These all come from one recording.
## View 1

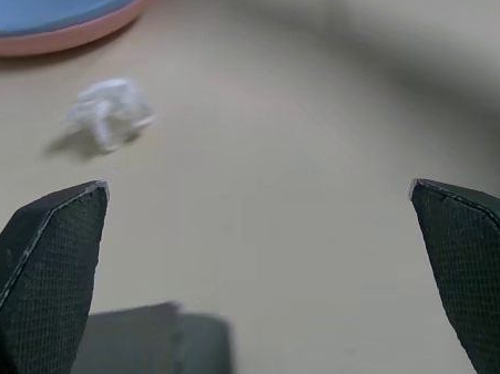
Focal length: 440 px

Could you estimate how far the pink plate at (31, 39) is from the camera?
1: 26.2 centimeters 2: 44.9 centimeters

1

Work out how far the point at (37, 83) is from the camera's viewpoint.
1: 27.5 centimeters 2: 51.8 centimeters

1

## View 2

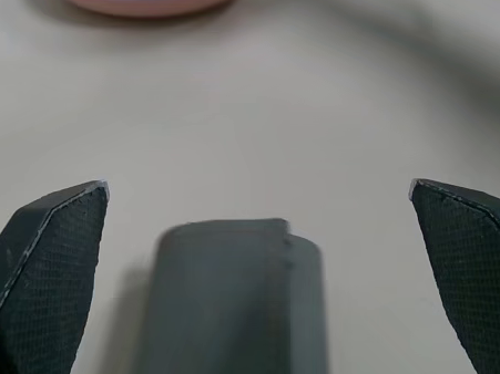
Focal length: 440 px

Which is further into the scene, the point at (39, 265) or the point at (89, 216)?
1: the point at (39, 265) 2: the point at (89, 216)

2

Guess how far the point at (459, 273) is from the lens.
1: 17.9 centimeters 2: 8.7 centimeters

2

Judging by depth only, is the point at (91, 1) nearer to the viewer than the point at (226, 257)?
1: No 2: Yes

1

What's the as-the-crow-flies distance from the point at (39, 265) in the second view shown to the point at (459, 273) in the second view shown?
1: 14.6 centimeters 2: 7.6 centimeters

2

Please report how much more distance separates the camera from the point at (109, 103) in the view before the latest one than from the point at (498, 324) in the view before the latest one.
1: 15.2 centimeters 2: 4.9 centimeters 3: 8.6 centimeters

1

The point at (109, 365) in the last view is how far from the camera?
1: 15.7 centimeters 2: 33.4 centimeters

1

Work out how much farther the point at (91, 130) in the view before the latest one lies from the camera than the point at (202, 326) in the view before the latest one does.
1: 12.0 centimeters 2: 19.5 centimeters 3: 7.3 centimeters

3

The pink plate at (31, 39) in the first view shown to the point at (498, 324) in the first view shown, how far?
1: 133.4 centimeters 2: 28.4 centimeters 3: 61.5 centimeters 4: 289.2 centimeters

2

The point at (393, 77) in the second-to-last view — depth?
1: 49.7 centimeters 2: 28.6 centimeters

2

